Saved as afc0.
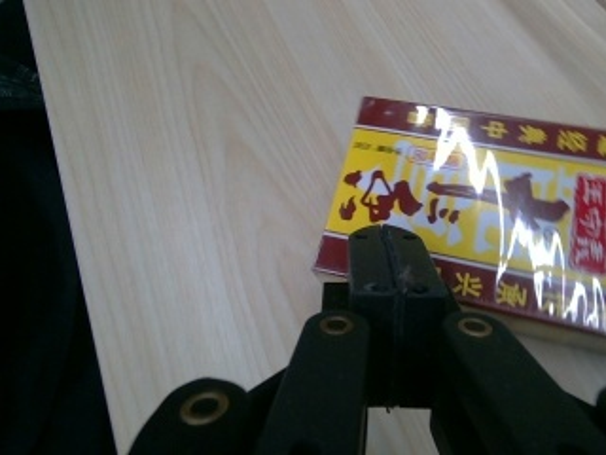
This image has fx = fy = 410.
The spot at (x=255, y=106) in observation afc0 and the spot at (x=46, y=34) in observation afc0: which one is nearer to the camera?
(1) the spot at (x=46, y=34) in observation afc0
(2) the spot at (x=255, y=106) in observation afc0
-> (2) the spot at (x=255, y=106) in observation afc0
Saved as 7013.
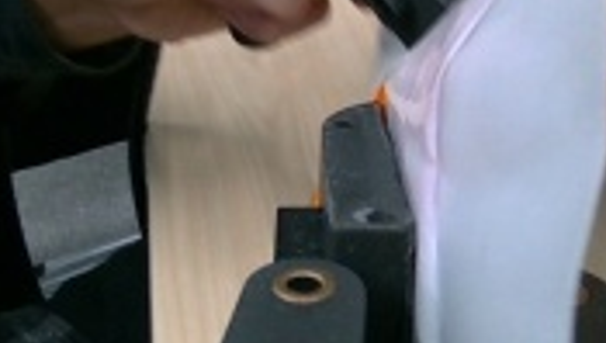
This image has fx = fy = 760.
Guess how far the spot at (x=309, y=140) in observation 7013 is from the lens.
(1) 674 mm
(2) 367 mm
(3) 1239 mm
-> (2) 367 mm
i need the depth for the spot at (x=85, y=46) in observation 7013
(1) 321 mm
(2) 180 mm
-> (1) 321 mm
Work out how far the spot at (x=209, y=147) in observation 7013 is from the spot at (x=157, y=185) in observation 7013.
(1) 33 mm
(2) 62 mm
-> (1) 33 mm
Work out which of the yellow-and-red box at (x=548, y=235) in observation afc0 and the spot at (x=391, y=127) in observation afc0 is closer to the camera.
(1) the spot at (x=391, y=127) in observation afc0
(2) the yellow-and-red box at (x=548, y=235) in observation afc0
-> (2) the yellow-and-red box at (x=548, y=235) in observation afc0
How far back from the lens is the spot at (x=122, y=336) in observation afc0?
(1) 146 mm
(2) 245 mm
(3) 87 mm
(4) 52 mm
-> (1) 146 mm
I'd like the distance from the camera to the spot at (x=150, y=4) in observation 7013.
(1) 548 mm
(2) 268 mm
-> (2) 268 mm
